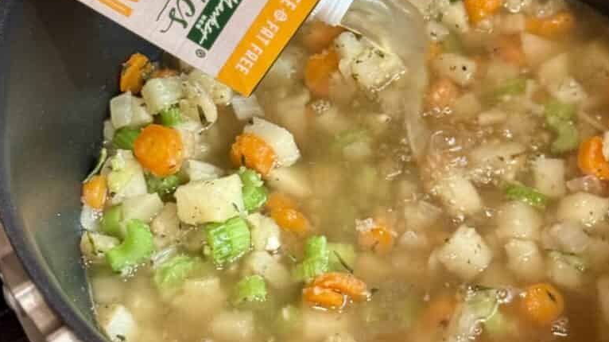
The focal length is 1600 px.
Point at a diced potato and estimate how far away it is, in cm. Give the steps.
Position in the image: (209, 200)
Edge pixels: (176, 207), (241, 193)
Size in the image = sqrt((241 - 176)^2 + (207 - 193)^2) = 66 px
Physical size ≈ 2.3 cm
Distance from the camera = focal length * physical size / size in the image = 1600 * 2.3 / 66 = 55.8 cm
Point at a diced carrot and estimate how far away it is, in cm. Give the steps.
Position in the image: (335, 289)
Edge pixels: (302, 293), (366, 286)
Size in the image = sqrt((366 - 302)^2 + (293 - 286)^2) = 64 px
Physical size ≈ 2.2 cm
Distance from the camera = focal length * physical size / size in the image = 1600 * 2.2 / 64 = 55.0 cm
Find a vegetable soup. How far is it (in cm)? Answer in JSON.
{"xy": [418, 239], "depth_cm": 55.9}
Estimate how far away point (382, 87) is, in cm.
59.9
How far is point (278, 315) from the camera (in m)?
0.543
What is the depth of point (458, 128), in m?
0.589
